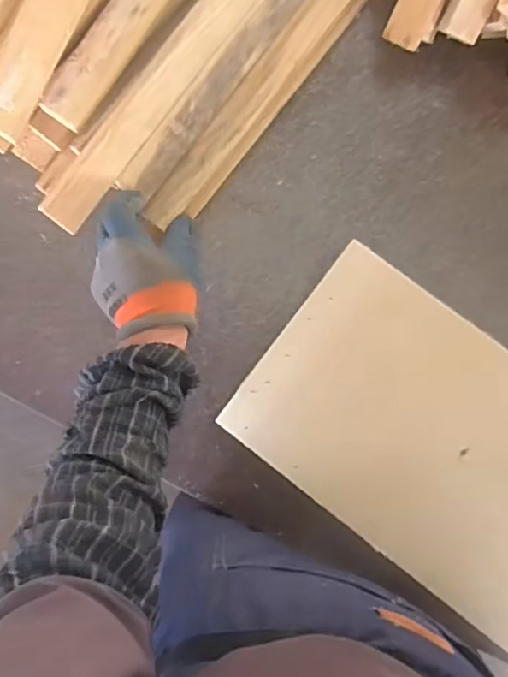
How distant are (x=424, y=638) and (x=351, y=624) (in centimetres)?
5.7

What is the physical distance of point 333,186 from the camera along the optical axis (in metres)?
0.586

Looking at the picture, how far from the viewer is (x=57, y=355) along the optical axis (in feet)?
1.907

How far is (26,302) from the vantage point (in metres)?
0.573

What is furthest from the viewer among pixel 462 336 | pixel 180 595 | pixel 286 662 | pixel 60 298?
pixel 60 298

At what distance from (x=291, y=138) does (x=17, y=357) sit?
0.376 m

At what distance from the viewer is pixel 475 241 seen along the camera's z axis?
23.17 inches

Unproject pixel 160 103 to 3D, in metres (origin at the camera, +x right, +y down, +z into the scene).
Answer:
(-0.088, -0.218, 0.505)

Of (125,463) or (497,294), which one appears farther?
(497,294)

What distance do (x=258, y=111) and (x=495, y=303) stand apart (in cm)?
31.4

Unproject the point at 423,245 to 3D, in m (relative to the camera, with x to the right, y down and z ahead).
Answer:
(0.177, -0.098, 0.592)

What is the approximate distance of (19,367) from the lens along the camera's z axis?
582 millimetres

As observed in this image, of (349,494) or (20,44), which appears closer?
(20,44)

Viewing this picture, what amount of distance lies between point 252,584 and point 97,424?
184 millimetres

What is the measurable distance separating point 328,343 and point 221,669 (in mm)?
310

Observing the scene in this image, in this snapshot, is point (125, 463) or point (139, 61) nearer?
point (125, 463)

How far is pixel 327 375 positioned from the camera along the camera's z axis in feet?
1.792

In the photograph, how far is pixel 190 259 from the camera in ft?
1.703

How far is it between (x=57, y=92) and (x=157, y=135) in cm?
9.5

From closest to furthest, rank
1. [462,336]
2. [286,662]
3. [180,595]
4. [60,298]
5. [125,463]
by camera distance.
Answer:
[286,662]
[125,463]
[180,595]
[462,336]
[60,298]

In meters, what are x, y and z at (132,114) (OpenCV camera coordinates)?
(-0.111, -0.205, 0.494)

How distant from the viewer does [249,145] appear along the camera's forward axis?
22.52 inches

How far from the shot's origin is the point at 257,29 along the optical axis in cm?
52.9
